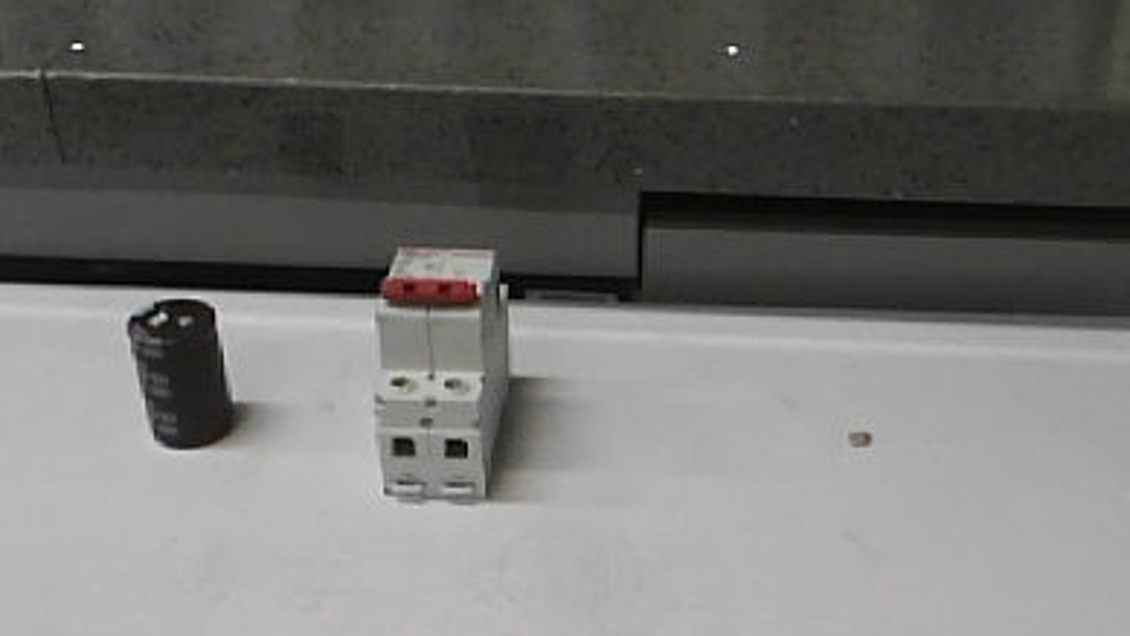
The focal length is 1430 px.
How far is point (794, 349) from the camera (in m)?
0.570
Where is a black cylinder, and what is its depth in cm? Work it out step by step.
Position in the image: (172, 335)
Edges: (166, 300), (195, 445)
Apparent size = √((195 − 166)² + (445 − 300)²) = 148 px
Physical size ≈ 5.2 cm
Depth = focal length × physical size / apparent size = 1430 × 5.2 / 148 = 50.2 cm
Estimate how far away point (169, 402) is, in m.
0.505
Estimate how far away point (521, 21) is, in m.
0.598
